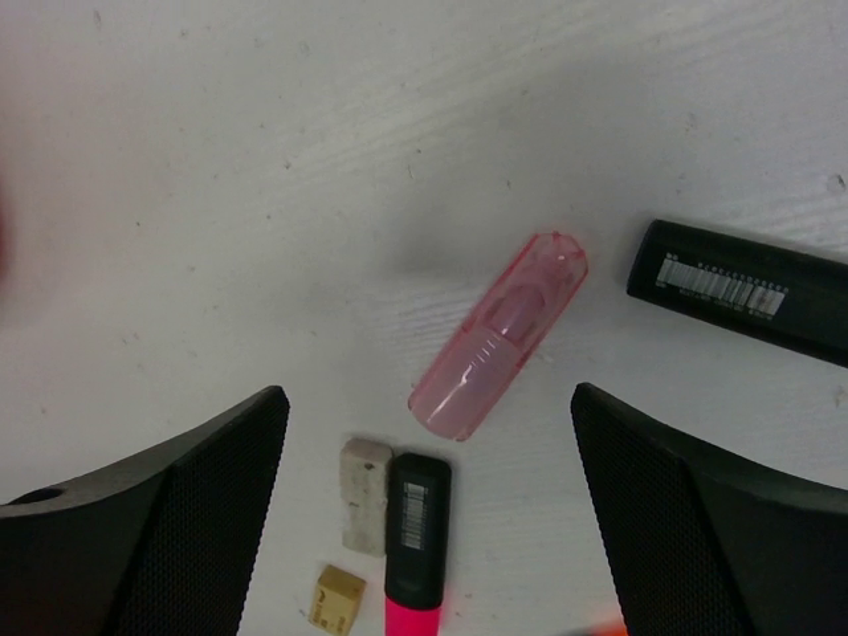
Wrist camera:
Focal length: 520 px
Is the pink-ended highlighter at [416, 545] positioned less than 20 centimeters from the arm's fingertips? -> yes
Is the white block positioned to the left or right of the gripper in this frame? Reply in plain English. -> To center on the white block, the arm must translate left.
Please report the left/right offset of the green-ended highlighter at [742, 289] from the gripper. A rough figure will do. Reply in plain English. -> The arm's lateral step to align the jaws with the green-ended highlighter at [742, 289] is 9 centimeters to the right.
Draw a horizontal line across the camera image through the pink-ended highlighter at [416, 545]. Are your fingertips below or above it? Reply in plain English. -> The fingertips appear above the pink-ended highlighter at [416, 545] in the camera image.
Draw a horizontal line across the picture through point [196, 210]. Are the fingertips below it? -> Yes.
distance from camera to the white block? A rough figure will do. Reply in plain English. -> In camera coordinates, the white block has a depth of 22 centimeters.
